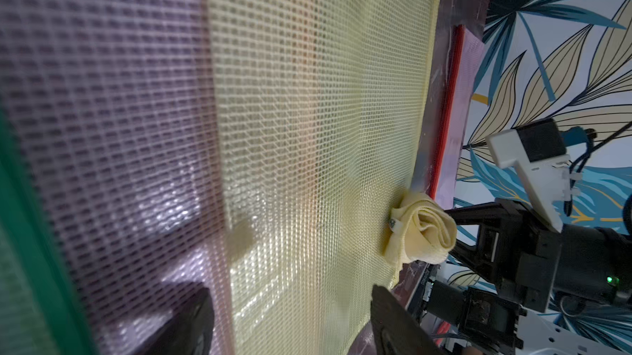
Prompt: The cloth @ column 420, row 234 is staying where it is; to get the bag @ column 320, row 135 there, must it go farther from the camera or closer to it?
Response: Farther

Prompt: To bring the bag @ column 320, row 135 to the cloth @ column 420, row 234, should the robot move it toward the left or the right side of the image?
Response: Right

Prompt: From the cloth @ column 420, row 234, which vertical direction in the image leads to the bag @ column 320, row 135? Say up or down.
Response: Up

